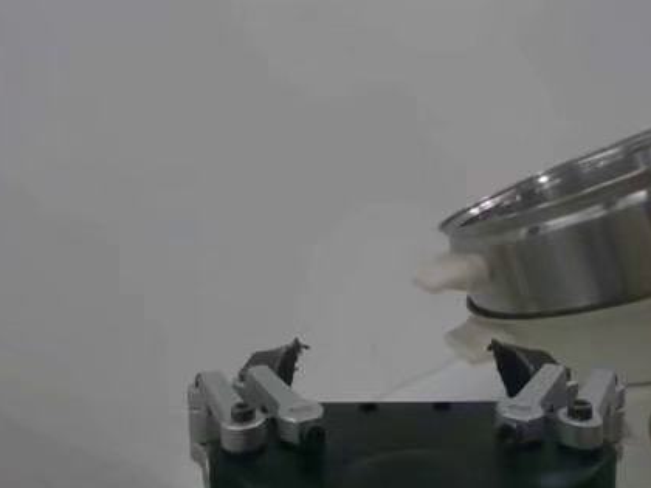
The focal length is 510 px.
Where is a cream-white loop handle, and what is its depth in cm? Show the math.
Pixel: (454, 270)
Endpoints: (417, 274), (488, 270)
Apparent span = √((488 − 417)² + (274 − 270)²) = 71 px
Physical span ≈ 5.4 cm
Depth = focal length × physical span ÷ apparent span = 510 × 5.4 ÷ 71 = 38.8 cm
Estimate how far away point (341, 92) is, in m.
0.686
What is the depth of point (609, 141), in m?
0.820
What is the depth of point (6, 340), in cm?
60.6
